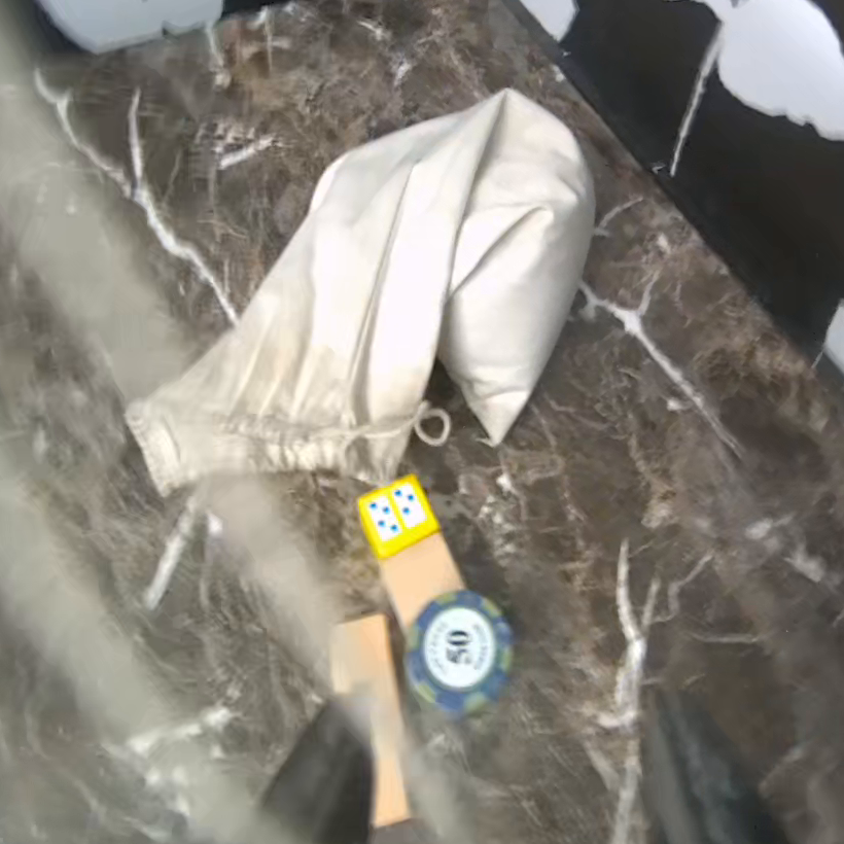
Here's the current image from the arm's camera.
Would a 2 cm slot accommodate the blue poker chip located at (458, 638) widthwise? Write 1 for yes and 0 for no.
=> 0
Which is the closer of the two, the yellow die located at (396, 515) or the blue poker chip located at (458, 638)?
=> The blue poker chip.
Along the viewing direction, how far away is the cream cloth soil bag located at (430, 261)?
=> 32.8 cm.
